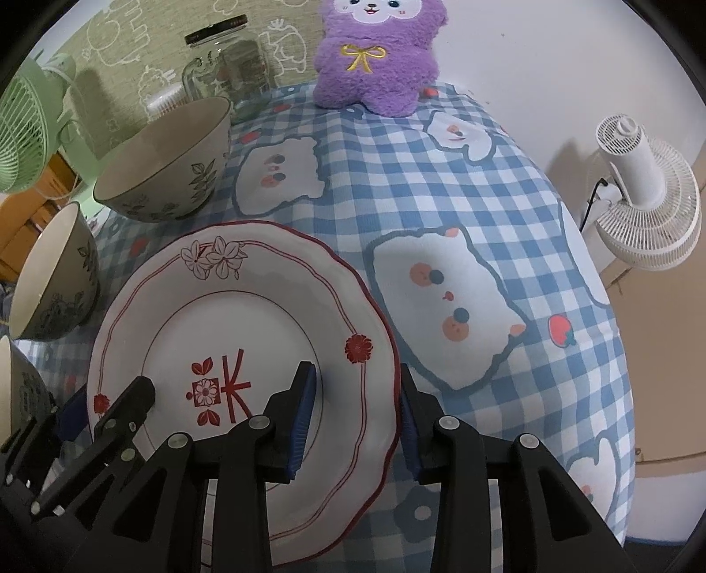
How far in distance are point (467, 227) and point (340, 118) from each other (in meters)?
0.174

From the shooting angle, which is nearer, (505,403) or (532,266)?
(505,403)

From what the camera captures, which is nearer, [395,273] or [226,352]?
[226,352]

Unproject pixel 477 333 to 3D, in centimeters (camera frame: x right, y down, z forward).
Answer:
(6.9, 1.7, 13.7)

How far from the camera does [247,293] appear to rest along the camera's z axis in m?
0.134

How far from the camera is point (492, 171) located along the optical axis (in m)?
0.190

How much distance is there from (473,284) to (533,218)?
3.49 inches

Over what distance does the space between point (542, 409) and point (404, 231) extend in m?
0.138

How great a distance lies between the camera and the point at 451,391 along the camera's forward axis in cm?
12.5

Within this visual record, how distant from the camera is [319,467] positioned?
0.095 m

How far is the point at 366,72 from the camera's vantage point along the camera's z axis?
194 millimetres

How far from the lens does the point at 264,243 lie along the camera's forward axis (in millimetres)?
126

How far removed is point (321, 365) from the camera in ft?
0.371

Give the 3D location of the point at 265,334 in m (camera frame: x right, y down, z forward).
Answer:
(-0.042, 0.016, 0.129)

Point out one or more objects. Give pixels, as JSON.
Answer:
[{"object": "white fan", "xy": [640, 194]}]

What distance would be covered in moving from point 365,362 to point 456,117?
11.20 inches

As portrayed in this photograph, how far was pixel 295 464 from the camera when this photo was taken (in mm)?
69
